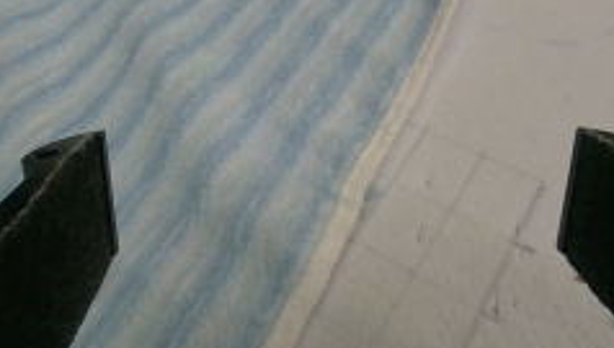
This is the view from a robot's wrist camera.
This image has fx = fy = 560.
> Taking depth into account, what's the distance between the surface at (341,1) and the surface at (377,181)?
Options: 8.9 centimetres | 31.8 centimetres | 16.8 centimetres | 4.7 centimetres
8.9 centimetres
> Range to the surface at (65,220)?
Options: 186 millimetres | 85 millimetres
85 millimetres
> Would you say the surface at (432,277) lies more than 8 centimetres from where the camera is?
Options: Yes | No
Yes
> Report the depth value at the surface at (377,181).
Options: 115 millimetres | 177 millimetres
177 millimetres
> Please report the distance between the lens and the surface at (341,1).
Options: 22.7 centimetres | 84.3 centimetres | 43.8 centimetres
22.7 centimetres
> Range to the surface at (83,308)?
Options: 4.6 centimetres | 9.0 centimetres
9.0 centimetres
